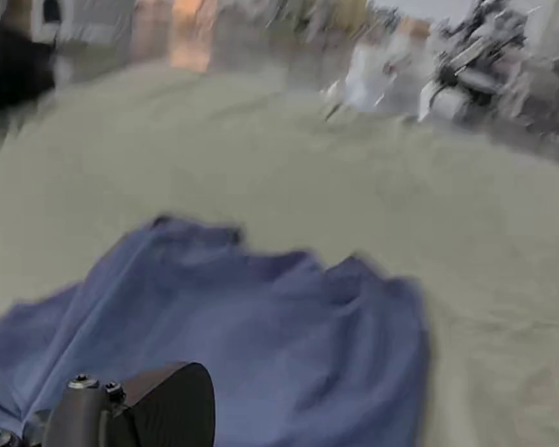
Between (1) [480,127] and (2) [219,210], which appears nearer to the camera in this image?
(2) [219,210]

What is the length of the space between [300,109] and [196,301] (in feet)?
2.141

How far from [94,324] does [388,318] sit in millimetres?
278

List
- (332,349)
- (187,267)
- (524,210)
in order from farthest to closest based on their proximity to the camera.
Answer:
(524,210) > (187,267) > (332,349)

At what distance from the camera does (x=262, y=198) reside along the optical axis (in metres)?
0.519

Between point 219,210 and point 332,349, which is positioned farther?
point 219,210

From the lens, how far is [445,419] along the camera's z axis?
0.853 ft

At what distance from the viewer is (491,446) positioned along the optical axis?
0.234m

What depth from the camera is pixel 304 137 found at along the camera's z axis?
0.728 meters

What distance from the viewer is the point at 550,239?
1.696ft

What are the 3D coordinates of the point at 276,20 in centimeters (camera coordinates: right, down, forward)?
(-24.5, -361.5, 598.5)

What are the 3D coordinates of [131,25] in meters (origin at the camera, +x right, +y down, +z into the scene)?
(-1.168, -1.362, 2.324)

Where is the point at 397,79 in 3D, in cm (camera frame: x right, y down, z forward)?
(137.8, -177.8, 406.0)

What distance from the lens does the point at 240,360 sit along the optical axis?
0.293 metres

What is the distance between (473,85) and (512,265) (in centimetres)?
373.0

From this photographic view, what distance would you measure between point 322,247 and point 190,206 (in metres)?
0.180

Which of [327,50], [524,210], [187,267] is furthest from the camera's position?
[327,50]

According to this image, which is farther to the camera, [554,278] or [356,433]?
[554,278]

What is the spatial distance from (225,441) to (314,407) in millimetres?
72

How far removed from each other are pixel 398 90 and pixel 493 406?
3.790 m

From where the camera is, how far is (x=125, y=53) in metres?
2.430

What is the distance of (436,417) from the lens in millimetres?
262

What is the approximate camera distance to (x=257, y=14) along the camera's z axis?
241.99 inches
